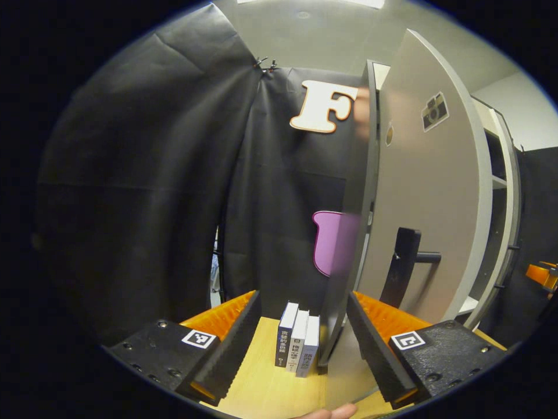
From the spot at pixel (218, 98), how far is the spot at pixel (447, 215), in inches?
25 in

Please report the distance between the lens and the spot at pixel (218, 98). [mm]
467 mm

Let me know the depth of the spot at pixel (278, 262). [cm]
66 cm

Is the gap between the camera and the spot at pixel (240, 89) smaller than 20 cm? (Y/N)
N

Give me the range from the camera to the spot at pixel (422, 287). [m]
0.12 m

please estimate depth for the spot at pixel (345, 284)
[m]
0.31 m

